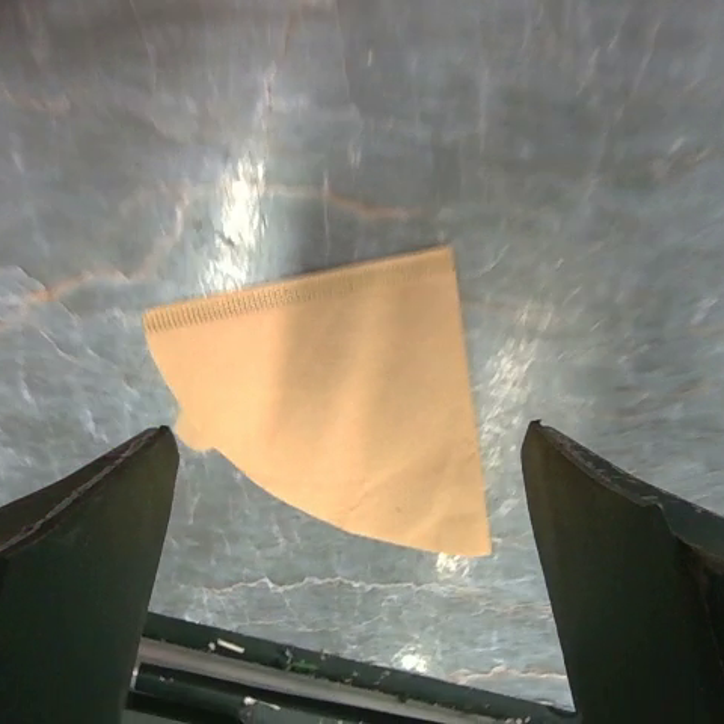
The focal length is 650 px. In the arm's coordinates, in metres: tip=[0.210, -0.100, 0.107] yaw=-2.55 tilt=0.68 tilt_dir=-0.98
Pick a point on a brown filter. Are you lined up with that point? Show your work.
Brown filter: pixel (312, 362)
Spot straight below the gripper: (351, 362)
Gap right in the picture ≈ -0.014 m
Gap up in the picture ≈ 0.000 m
Picture right, in the arm's axes = (cos(yaw), sin(yaw)) = (cos(-2.55), sin(-2.55)) = (-0.830, -0.558)
Picture up, in the arm's axes = (-sin(yaw), cos(yaw)) = (0.558, -0.830)
Move = gap right · picture right + gap up · picture up = -0.014 · (-0.830, -0.558) + 0.000 · (0.558, -0.830) = (0.012, 0.008) m
Goal = tip + move = (0.210, -0.100) + (0.012, 0.008) = (0.222, -0.092) m
Distance to move = √(0.012² + 0.008²) = 0.014 m
Lined up (within 0.02 m)? 0.014 < 0.02, so yes
